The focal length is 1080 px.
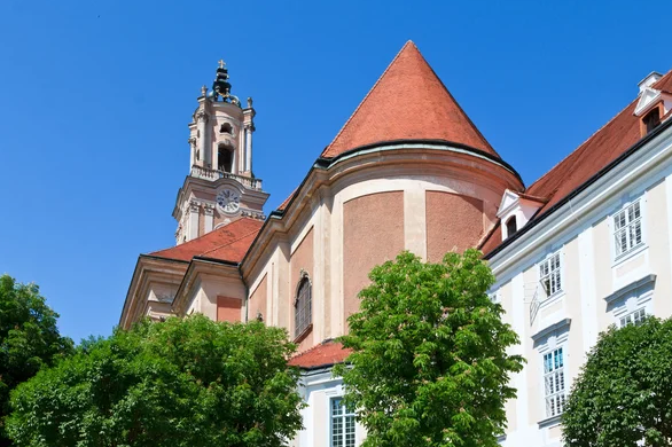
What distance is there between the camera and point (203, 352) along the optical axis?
93.7 ft

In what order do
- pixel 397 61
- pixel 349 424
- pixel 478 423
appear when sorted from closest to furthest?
pixel 478 423 < pixel 349 424 < pixel 397 61

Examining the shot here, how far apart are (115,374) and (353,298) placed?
11614mm

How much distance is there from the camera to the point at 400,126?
3779cm

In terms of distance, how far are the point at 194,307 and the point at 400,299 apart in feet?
86.2

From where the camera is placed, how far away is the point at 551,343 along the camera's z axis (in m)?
26.4

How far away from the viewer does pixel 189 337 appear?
29.0 m

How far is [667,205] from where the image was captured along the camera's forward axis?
2306cm

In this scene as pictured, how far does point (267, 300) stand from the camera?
4312 centimetres

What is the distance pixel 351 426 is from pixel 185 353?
623cm

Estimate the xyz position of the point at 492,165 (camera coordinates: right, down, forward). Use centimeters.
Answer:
(533, -197, 3670)

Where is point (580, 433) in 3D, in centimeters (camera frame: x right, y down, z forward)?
(432, 371, 1898)

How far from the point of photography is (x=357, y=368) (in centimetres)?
2354

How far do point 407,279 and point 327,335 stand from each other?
1258cm

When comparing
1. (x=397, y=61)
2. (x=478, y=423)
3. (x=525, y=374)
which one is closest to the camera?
(x=478, y=423)

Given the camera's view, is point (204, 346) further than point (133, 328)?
No

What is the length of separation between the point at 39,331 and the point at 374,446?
13.6m

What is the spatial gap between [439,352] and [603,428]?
17.0 ft

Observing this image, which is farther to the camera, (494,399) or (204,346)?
(204,346)

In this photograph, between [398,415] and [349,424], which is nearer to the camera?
[398,415]

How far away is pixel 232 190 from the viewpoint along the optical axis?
76.9 metres

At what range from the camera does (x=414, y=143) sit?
35.9 m

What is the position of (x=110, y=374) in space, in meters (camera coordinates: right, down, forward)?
(-5.34, 3.57, 25.49)
